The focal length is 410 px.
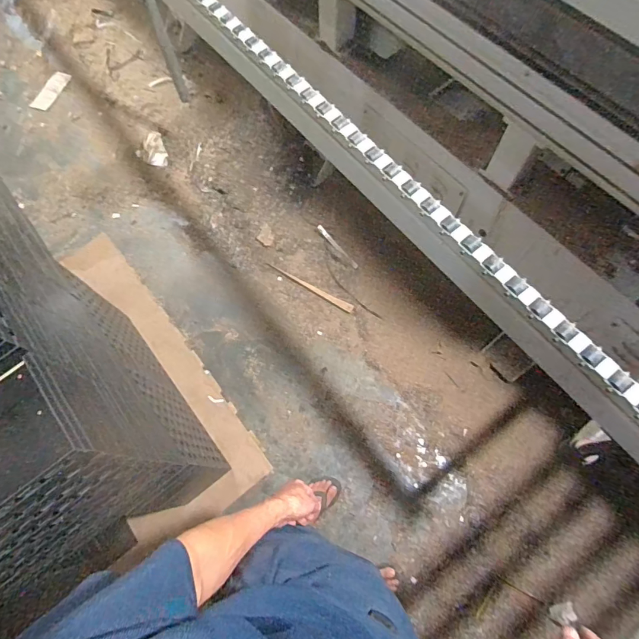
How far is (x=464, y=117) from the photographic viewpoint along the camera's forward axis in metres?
1.161

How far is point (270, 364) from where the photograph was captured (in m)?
1.611

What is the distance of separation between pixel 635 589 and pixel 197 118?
262.6 cm

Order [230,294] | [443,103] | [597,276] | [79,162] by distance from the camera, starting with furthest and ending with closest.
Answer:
1. [79,162]
2. [230,294]
3. [443,103]
4. [597,276]

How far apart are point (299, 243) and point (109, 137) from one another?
44.90 inches

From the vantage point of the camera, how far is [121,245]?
186.0 centimetres

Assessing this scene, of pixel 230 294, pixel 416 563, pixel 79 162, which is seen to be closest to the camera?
pixel 416 563

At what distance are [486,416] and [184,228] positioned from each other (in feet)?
4.827

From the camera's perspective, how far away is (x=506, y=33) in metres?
0.946

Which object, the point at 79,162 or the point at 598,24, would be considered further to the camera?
the point at 79,162

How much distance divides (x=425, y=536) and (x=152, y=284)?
1431 mm

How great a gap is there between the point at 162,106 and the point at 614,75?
6.523 ft

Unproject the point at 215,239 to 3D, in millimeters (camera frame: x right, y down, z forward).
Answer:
(-455, -347, 1805)

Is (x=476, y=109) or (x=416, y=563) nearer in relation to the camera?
(x=476, y=109)

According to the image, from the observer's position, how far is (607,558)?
1421mm

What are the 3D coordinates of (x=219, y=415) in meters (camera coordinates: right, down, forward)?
(-0.342, 0.328, 1.382)

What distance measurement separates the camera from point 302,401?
1.555m

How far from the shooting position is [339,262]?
1698 mm

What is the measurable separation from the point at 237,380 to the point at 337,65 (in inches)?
45.03

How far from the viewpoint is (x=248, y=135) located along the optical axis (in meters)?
1.778

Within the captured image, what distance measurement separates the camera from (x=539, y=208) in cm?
116.1

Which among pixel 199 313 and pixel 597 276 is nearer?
pixel 597 276

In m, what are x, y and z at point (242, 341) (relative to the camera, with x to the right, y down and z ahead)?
(-0.313, 0.089, 1.652)
